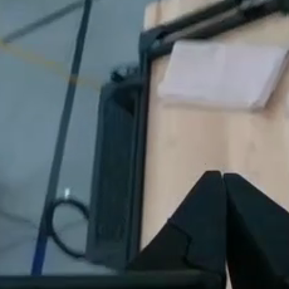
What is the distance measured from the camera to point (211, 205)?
0.276 ft

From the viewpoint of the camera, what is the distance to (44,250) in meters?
2.038

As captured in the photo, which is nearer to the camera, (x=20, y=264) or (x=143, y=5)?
(x=20, y=264)

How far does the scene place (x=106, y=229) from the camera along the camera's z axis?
28.96 inches

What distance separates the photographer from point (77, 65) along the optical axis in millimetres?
2683

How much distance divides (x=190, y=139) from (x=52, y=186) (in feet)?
5.445

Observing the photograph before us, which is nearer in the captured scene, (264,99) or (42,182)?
(264,99)

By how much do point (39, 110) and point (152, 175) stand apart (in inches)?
80.82

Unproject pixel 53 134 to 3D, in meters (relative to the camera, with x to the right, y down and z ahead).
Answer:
(-0.522, -0.058, 2.441)

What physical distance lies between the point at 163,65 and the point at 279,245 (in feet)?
2.580

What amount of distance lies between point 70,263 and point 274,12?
1535 millimetres

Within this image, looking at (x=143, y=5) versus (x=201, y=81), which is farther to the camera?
(x=143, y=5)

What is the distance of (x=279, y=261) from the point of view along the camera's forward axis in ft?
0.203

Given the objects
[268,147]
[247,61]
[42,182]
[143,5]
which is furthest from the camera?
[143,5]

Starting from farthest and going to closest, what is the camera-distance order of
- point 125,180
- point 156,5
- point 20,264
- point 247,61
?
point 20,264 > point 156,5 > point 125,180 > point 247,61

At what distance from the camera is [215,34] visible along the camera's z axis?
0.799 metres

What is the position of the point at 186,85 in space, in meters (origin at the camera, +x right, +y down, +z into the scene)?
(0.079, -0.109, 0.749)

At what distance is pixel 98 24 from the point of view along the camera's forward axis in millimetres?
2799

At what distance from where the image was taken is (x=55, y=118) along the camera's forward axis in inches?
98.51

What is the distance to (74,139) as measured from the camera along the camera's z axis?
2.348 meters

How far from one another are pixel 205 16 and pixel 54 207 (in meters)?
1.302

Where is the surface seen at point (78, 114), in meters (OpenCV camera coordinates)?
(-0.377, -0.176, 2.428)

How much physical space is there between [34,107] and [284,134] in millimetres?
2288
